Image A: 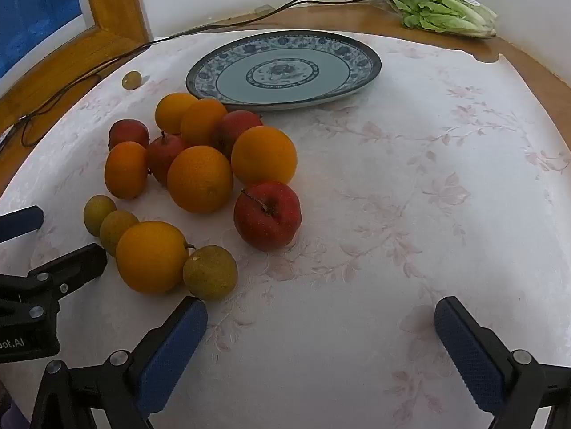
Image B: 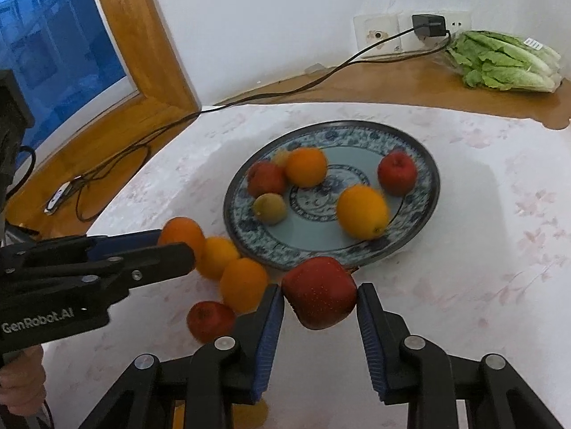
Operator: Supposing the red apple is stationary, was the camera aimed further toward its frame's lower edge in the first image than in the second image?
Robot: yes
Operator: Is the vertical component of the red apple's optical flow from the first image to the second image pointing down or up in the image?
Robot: down
